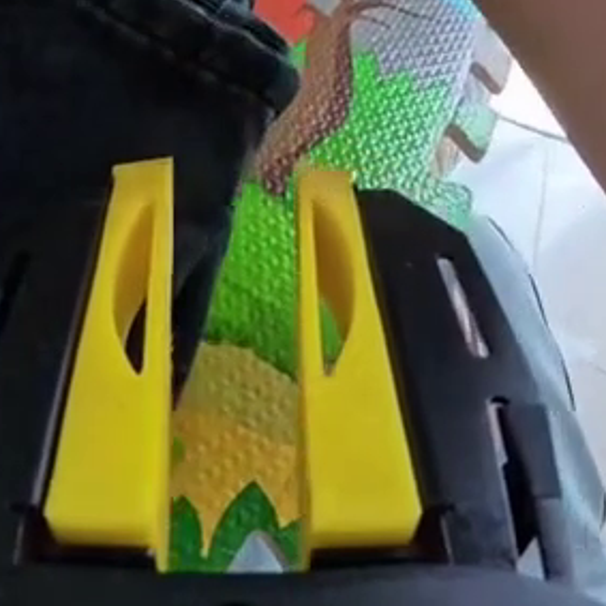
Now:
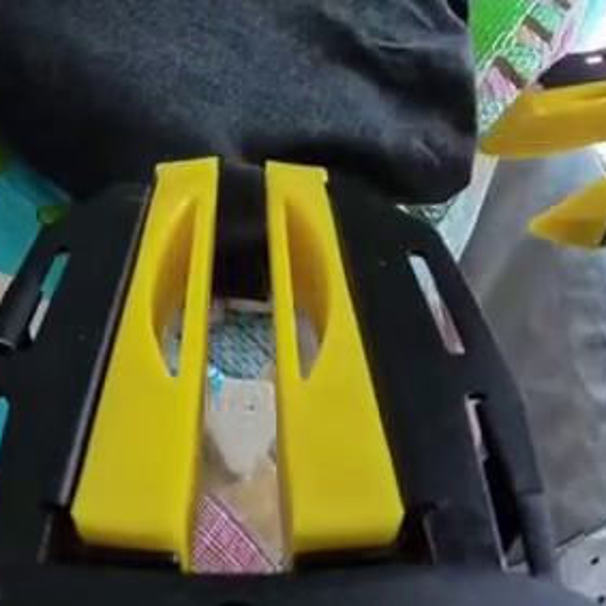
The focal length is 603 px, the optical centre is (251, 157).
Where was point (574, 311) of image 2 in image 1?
hidden
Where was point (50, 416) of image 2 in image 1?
on the gripper
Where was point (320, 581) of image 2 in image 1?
on the gripper
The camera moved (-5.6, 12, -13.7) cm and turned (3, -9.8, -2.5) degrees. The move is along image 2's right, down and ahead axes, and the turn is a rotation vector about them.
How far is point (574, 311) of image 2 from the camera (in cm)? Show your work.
Match in image 1: hidden, so can't triangulate
Depth ≈ 42.3 cm
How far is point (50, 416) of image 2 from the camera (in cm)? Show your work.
Match in image 1: it moves with the camera, so can't triangulate
Depth ≈ 7.1 cm
